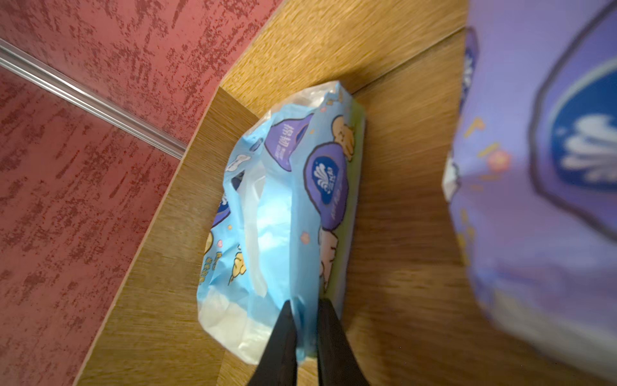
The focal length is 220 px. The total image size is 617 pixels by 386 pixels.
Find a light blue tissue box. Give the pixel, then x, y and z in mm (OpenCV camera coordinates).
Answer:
[284, 201], at (-10, 5, 106)

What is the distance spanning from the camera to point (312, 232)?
0.317 feet

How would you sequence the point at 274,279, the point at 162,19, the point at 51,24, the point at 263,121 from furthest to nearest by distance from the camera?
the point at 51,24
the point at 162,19
the point at 263,121
the point at 274,279

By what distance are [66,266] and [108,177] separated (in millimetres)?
179

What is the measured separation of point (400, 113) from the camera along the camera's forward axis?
134mm

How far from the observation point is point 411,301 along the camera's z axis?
0.295ft

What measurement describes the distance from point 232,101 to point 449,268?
0.207 meters

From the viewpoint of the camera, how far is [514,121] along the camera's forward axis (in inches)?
1.95

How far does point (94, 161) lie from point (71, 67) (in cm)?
17.1

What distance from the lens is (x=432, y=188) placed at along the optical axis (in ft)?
0.337

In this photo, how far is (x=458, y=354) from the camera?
7.4 centimetres

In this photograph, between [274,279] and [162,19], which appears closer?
[274,279]

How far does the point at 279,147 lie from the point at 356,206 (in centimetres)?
5.6

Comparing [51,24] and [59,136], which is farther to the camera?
[59,136]

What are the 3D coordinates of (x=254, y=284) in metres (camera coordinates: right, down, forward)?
(-0.026, 0.046, 0.112)

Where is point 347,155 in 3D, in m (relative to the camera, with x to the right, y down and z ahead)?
(0.024, -0.018, 0.123)

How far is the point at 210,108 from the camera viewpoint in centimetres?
19.2

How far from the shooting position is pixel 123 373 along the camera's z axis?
12.3 centimetres
